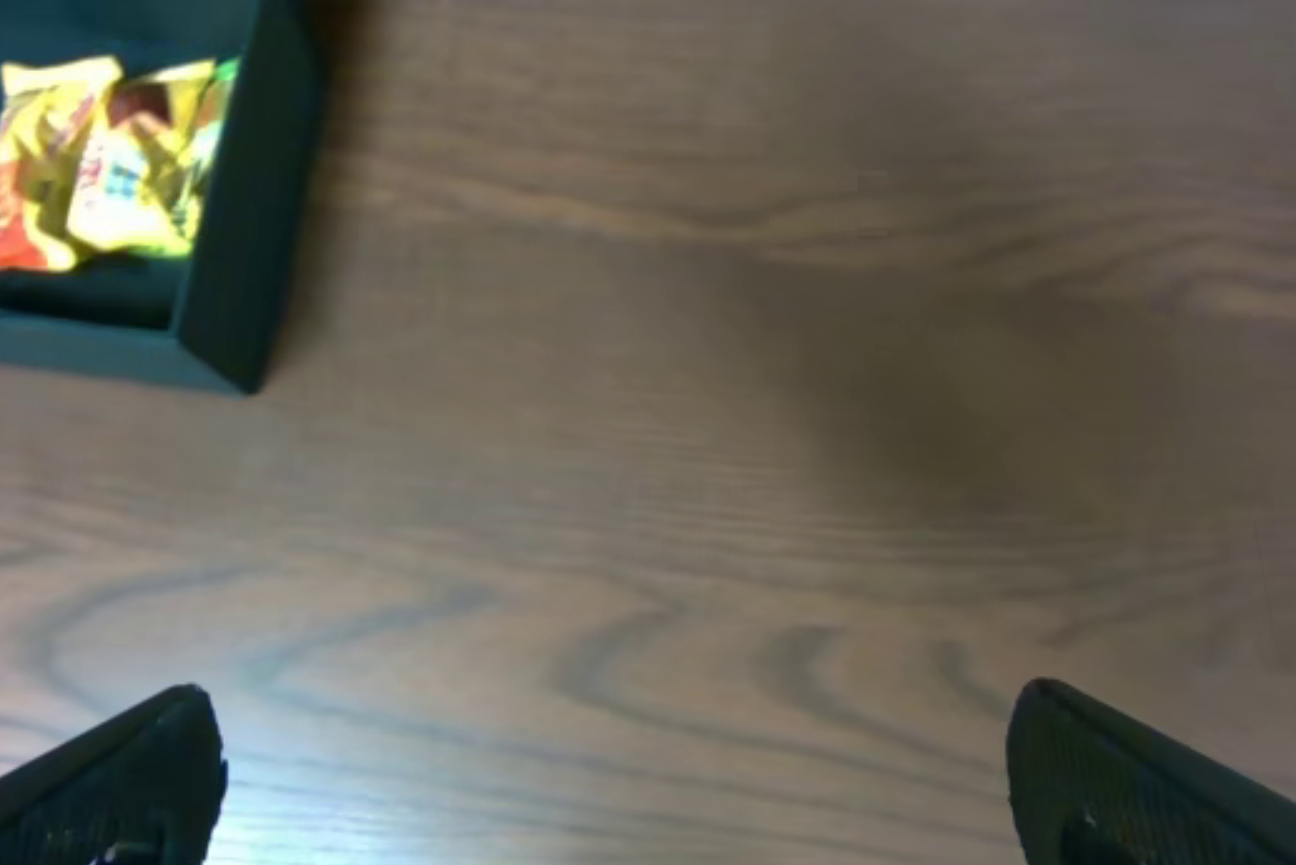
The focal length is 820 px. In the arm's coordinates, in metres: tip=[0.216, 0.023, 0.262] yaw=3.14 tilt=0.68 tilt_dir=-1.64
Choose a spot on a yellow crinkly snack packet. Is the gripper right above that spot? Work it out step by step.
Yellow crinkly snack packet: at (53, 96)
Spot straight below the gripper: (569, 680)
Offset right in the picture ≈ -0.239 m
Offset up in the picture ≈ 0.253 m
Picture right, in the arm's axes = (cos(yaw), sin(yaw)) = (cos(3.14), sin(3.14)) = (-1.000, 0.002)
Picture up, in the arm's axes = (-sin(yaw), cos(yaw)) = (-0.002, -1.000)
Move = offset right · picture right + offset up · picture up = -0.239 · (-1.000, 0.002) + 0.253 · (-0.002, -1.000) = (0.238, -0.253) m
Goal = tip + move = (0.216, 0.023) + (0.238, -0.253) = (0.454, -0.230) m
Distance to move = √(0.238² + (-0.253)²) = 0.347 m
Lined up (within 0.02 m)? 0.347 ≥ 0.02, so no
